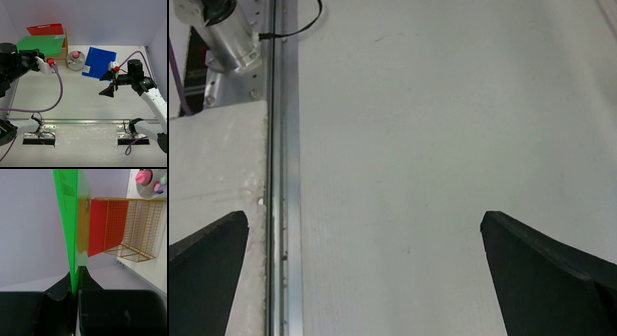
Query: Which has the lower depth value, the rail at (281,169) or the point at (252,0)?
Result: Pretty sure it's the rail at (281,169).
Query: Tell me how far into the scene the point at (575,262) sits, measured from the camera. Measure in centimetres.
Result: It's roughly 9.6 cm from the lens.
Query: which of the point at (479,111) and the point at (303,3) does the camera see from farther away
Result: The point at (303,3) is more distant.
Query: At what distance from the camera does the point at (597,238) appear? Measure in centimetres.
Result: It's about 41.7 cm away.
